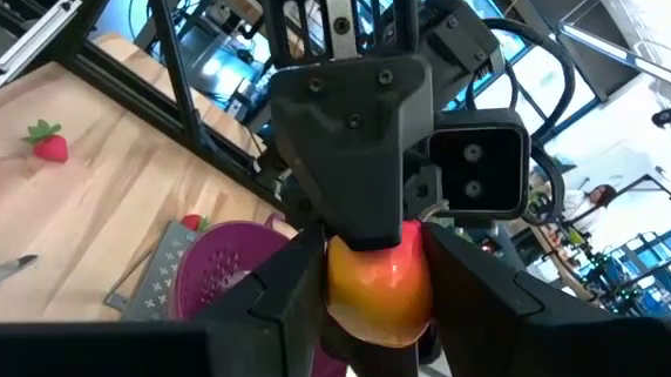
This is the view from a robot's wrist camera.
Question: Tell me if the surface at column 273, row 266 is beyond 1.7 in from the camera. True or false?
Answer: true

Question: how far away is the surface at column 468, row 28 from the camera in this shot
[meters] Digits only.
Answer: 0.215

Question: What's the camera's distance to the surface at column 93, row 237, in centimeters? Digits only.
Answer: 43.8

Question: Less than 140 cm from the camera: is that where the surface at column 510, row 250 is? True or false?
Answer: false

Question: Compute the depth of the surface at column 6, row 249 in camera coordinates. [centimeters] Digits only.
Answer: 37.0

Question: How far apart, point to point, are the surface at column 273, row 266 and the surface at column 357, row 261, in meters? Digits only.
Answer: 0.022

